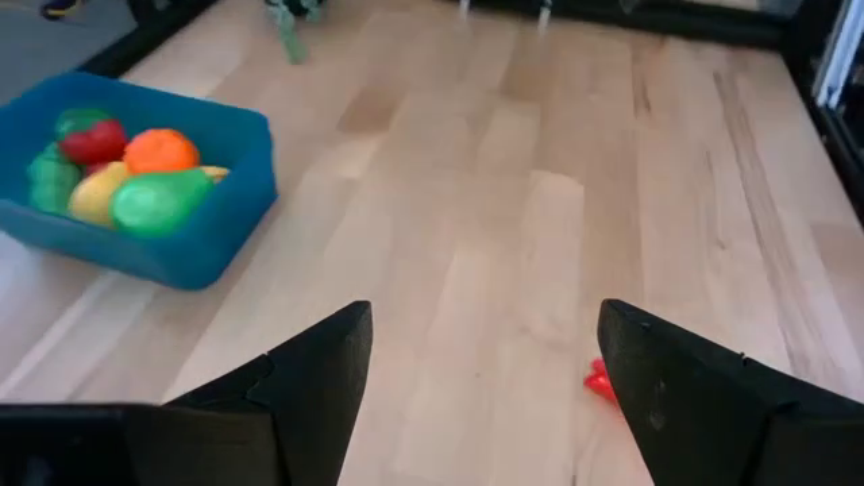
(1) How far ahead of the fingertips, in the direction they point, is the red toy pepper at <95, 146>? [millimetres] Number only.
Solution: 225
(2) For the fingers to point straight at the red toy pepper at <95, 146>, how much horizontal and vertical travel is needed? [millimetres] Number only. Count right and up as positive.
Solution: [-260, 17]
